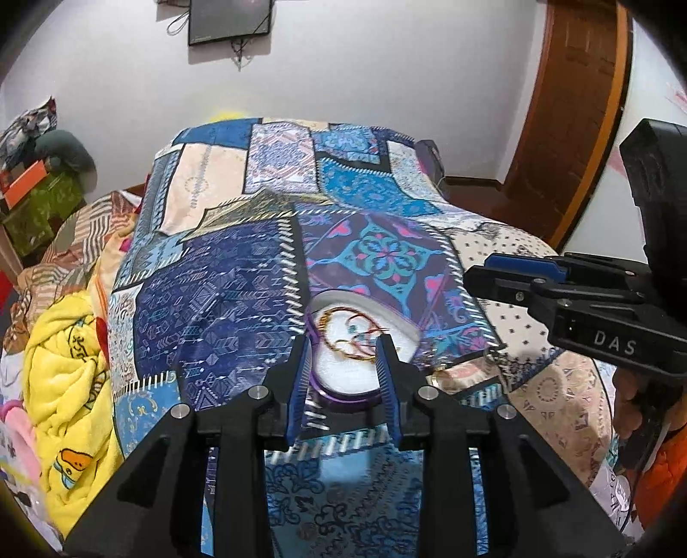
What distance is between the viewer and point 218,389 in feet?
0.60

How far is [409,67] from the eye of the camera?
114.2 centimetres

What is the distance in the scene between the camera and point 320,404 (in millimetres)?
187

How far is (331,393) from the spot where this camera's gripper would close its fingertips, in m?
0.07

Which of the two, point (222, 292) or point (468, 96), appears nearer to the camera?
point (222, 292)

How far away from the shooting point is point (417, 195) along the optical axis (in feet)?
2.12

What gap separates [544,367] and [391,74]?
1.57 metres

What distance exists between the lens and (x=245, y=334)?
0.721 ft

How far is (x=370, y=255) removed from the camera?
29.7 cm

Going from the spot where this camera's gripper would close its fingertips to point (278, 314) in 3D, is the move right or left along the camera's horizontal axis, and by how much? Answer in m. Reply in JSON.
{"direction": "left", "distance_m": 0.062}

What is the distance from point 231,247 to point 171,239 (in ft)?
0.41

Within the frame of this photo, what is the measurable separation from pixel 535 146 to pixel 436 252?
79.10 inches

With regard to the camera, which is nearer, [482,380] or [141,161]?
[482,380]

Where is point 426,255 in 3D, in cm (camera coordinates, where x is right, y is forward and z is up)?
(10.0, 31.4, 2.6)

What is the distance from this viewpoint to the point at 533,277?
0.370 ft

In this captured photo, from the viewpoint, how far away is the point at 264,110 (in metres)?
1.14

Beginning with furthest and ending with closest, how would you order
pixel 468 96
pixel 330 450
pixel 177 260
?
pixel 468 96, pixel 177 260, pixel 330 450

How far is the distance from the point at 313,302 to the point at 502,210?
2.09m

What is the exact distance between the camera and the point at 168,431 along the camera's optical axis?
5.2 centimetres

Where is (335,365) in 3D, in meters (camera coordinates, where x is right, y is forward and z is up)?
(-0.007, 0.194, -0.068)

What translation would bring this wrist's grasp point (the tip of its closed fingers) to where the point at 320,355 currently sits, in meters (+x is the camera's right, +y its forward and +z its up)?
(-0.019, 0.068, -0.026)

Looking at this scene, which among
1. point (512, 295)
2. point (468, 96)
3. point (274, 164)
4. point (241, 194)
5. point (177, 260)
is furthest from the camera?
point (468, 96)

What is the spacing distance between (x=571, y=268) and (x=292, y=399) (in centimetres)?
17.5

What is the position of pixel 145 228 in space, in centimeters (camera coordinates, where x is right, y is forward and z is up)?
(-38.1, 39.3, 9.3)

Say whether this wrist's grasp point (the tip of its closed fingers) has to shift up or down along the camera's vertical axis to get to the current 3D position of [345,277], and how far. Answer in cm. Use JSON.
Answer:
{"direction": "up", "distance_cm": 3.3}

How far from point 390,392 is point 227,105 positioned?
1470mm

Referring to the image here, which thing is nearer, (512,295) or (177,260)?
(512,295)
